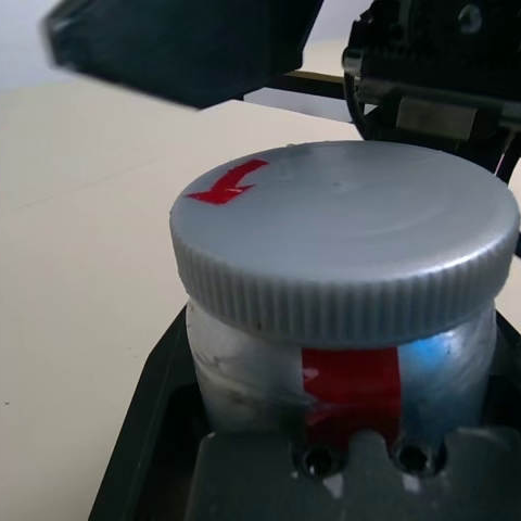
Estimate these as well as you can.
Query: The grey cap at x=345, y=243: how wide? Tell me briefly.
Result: In reality, the grey cap at x=345, y=243 is 2.2 in wide.
